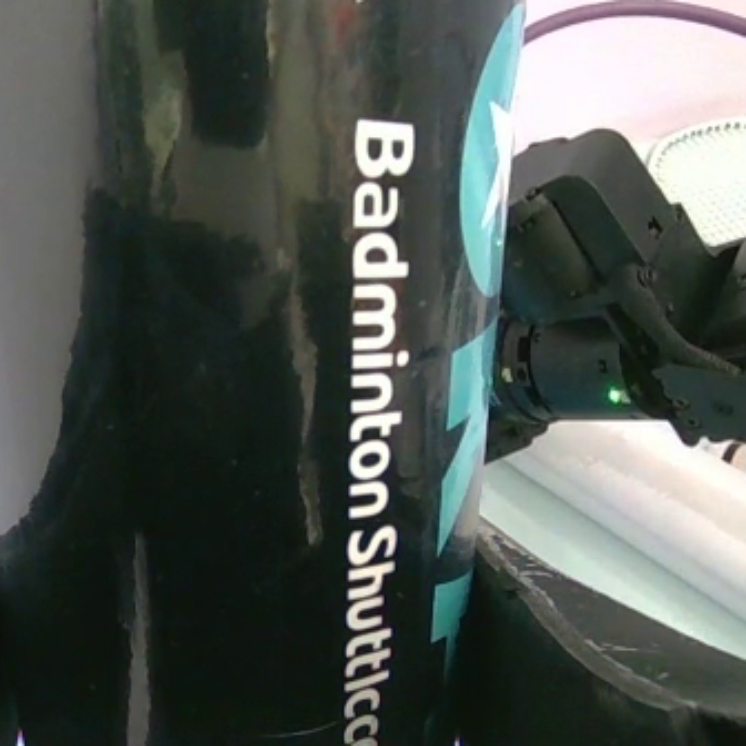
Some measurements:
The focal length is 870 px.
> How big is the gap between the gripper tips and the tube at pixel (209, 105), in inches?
Approximately 3.5 in.
